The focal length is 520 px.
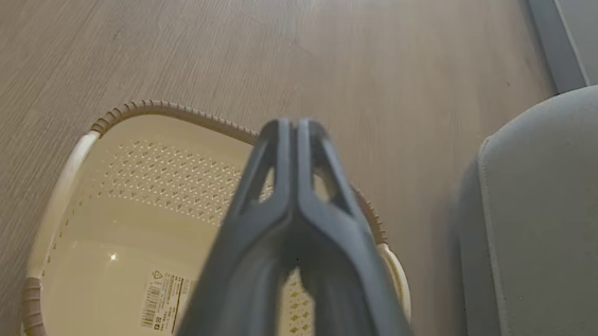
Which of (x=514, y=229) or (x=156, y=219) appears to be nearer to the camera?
(x=156, y=219)

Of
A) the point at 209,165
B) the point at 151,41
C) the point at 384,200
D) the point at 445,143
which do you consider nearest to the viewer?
the point at 209,165

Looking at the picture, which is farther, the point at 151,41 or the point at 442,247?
the point at 442,247

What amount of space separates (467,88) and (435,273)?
443 millimetres

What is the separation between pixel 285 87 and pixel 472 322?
1.283 ft

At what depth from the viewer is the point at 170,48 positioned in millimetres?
660

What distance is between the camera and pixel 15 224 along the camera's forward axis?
48.0 cm

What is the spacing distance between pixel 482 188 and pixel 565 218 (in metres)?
0.142

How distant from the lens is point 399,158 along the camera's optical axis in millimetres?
826

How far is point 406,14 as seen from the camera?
103.3 cm

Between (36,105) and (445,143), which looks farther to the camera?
(445,143)

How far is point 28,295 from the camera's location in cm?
33.1

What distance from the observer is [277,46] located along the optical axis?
2.547 ft

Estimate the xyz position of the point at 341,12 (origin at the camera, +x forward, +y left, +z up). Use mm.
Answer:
(911, -78, 281)

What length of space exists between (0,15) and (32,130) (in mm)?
146

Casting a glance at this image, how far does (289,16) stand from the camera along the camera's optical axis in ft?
2.705

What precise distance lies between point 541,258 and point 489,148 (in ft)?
0.623

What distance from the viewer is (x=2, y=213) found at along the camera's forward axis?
478 millimetres

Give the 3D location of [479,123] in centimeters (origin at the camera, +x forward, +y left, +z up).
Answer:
(101.4, -35.4, 8.7)

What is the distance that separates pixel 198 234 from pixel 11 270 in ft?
0.567

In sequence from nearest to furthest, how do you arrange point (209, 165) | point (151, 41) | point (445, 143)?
1. point (209, 165)
2. point (151, 41)
3. point (445, 143)

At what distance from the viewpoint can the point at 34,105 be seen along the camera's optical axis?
533 millimetres

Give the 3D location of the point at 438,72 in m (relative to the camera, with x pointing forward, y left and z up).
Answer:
(1.007, -0.275, 0.187)
